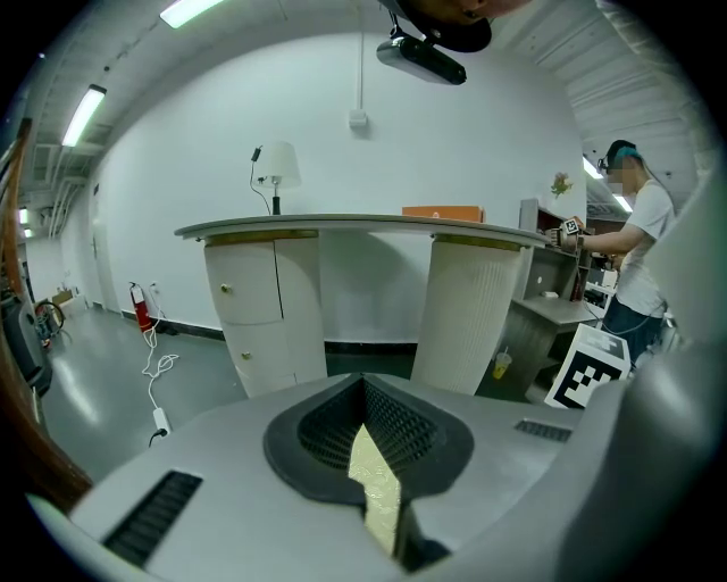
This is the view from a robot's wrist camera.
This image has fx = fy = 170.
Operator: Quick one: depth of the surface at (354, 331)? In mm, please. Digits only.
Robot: 1015
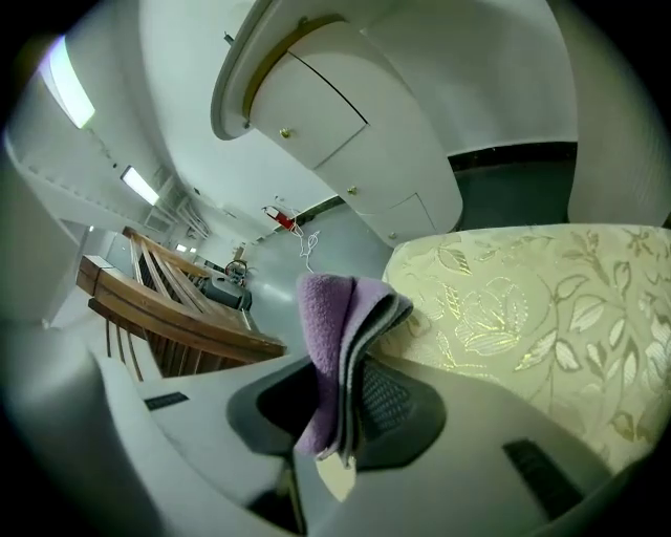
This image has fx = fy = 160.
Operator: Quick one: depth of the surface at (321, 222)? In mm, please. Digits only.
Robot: 1450
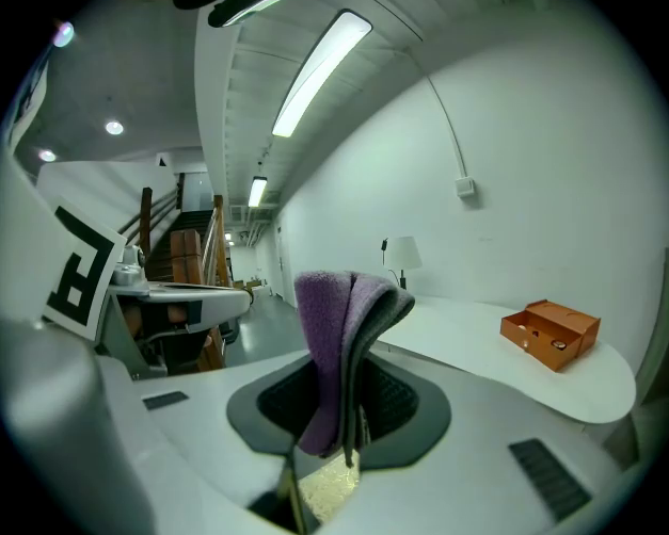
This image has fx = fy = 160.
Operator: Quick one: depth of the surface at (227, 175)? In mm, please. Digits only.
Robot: 2244
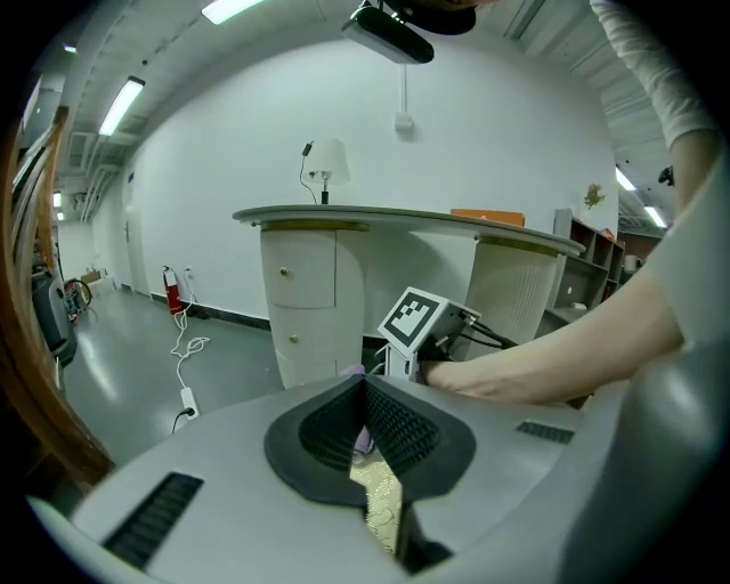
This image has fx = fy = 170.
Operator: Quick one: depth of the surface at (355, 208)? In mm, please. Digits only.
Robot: 349
